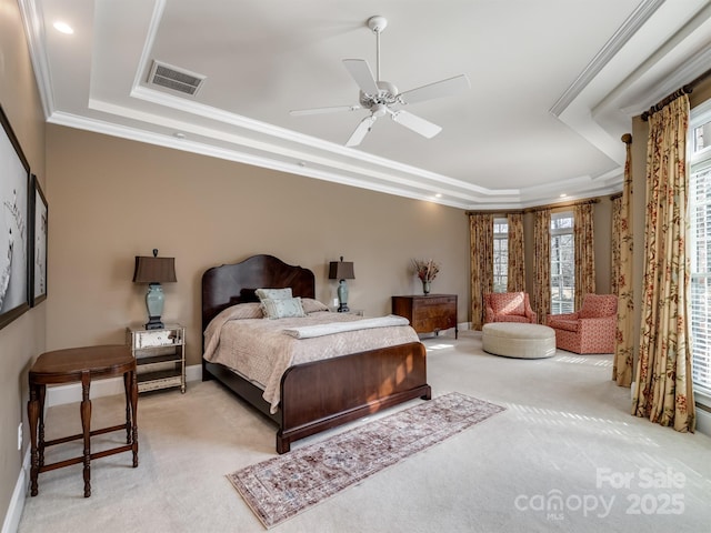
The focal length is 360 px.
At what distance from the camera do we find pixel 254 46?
2.84 meters

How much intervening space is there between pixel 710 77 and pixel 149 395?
5.71 metres

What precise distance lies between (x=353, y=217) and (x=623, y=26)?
4.11m

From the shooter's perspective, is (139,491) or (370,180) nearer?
(139,491)

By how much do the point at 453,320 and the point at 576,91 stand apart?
4.43 m

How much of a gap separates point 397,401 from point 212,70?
3403 millimetres

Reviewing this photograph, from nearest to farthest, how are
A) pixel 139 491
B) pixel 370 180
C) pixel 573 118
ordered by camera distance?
pixel 139 491 → pixel 573 118 → pixel 370 180

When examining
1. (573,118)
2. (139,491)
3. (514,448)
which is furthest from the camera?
(573,118)

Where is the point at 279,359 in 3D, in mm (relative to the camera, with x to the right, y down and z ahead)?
(-591, 720, 2820)

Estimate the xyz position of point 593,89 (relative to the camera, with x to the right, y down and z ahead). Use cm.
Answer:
(220, -164, 336)

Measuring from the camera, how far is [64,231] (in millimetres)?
3641

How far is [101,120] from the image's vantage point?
12.3ft

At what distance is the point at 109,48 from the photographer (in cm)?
271

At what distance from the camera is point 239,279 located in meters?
4.64

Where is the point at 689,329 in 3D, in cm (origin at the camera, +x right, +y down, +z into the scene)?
(270, 51, 294)

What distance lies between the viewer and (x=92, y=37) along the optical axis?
244 cm

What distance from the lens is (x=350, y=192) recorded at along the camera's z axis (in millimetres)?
6078

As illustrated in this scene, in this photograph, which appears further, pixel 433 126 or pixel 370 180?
pixel 370 180

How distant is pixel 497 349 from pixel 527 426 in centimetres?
267

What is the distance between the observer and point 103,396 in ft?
12.4

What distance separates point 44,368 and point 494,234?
317 inches

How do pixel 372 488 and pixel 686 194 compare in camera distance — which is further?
pixel 686 194

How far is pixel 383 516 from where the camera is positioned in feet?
6.38
